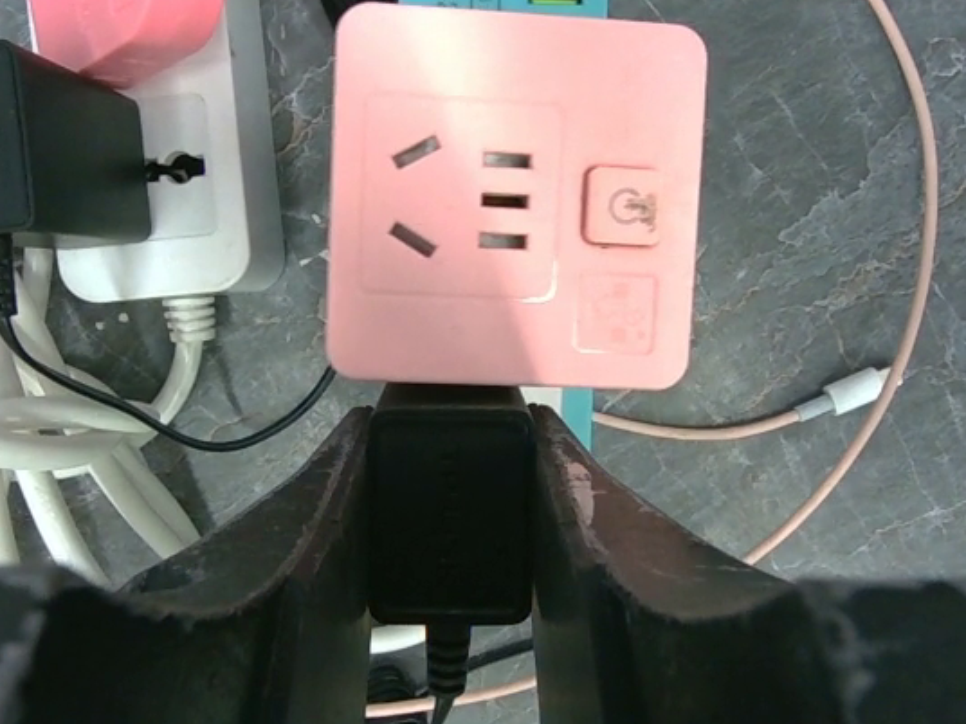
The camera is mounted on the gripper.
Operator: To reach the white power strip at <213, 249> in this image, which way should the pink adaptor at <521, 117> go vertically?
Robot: down
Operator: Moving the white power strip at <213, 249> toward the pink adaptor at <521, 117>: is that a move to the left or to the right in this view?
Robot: right
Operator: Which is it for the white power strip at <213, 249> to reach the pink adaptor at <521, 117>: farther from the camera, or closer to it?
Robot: closer
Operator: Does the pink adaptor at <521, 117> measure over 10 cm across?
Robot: No.
